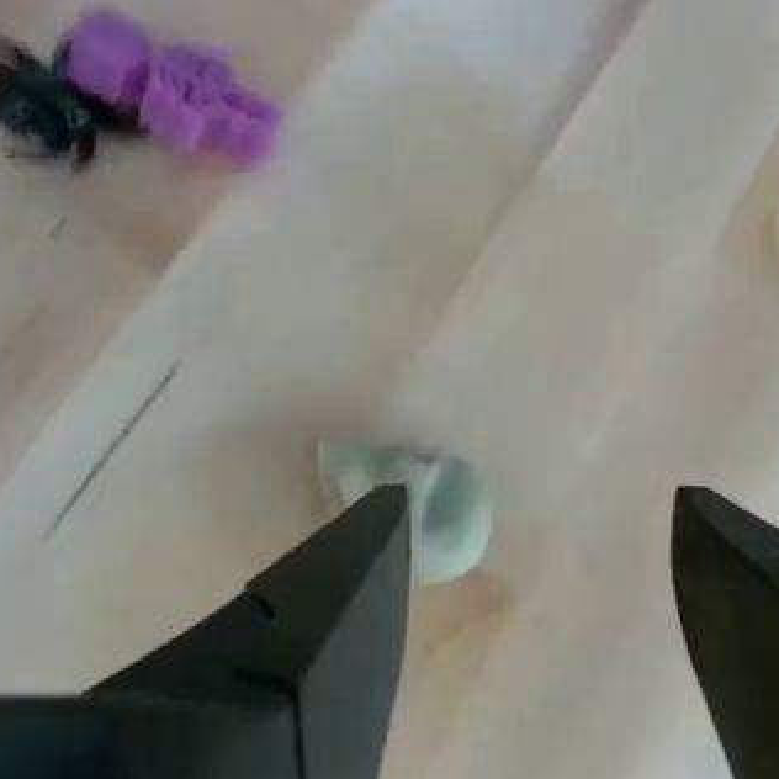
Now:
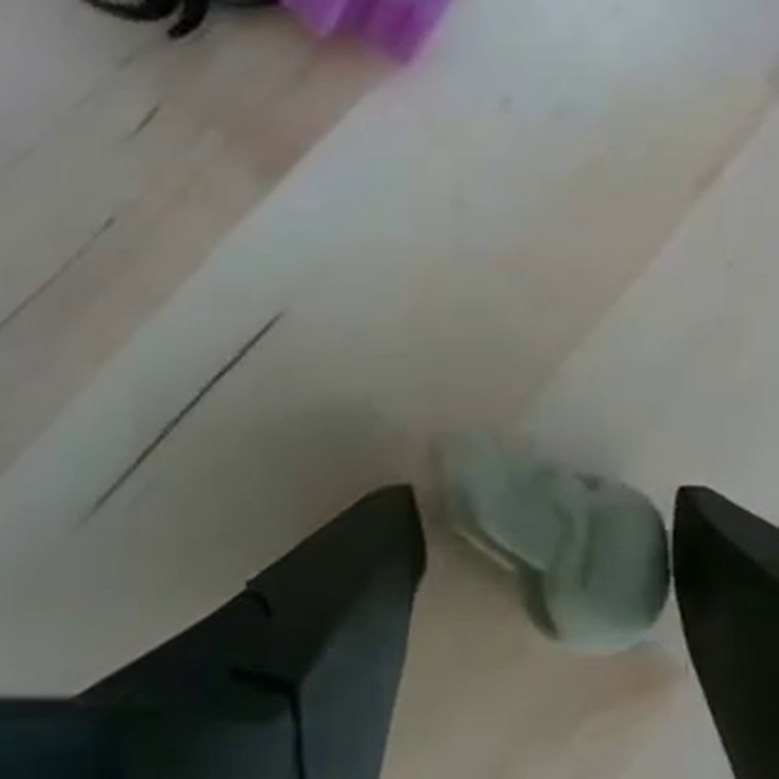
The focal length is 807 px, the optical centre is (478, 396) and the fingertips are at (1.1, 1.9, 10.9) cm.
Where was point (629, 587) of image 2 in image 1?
[463, 530]
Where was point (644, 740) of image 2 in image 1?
[492, 649]
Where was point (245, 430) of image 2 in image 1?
[166, 449]
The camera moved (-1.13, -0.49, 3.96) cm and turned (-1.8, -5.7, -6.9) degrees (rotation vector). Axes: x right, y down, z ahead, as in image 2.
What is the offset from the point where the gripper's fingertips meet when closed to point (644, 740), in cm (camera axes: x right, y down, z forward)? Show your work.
Match in image 1: (492, 649)
Lens distortion: small
Without the rotation = (492, 649) rotated by (1.8, 5.7, 6.9) degrees = (543, 627)
Shift in y = 627 - 740 = -113 px
Pixels from centre = 627 - 396 = 231 px
Depth = (focal length * move down - pixels from centre * move ahead) / shift = (807 * (-0.49) - 231 * 3.96) / (-113) = (-395.43 - 914.76) / (-113) = -1310.19 / (-113) = 11.6 cm
Right of the camera = (x - centre x) * depth / focal length = (644 - 478) * 11.6 / 807 = 2.4 cm
Down from the camera = (y - centre y) * depth / focal length = (740 - 396) * 11.6 / 807 = 4.9 cm
Offset = (right, down, depth) - fingertips = (2.4, 4.9, 11.6) - (1.1, 1.9, 10.9) = (1.3, 3.0, 0.7) cm
Is that point where the fingertips would close? no
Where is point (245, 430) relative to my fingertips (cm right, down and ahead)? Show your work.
Match in image 1: (166, 449)
Lens distortion: small
Without the rotation = (166, 449) rotated by (1.8, 5.7, 6.9) degrees = (253, 390)
Shift in y = 390 - 430 = -40 px
Pixels from centre = 390 - 396 = -6 px
Depth = (focal length * move down - pixels from centre * move ahead) / shift = (807 * (-0.49) - (-6) * 3.96) / (-40) = (-395.43 - (-23.76)) / (-40) = -371.67 / (-40) = 9.3 cm
Right of the camera = (x - centre x) * depth / focal length = (245 - 478) * 9.3 / 807 = -2.7 cm
Down from the camera = (y - centre y) * depth / focal length = (430 - 396) * 9.3 / 807 = 0.4 cm
Offset = (right, down, depth) - fingertips = (-2.7, 0.4, 9.3) - (1.1, 1.9, 10.9) = (-3.8, -1.5, -1.6) cm
Is that point where the fingertips would close? no
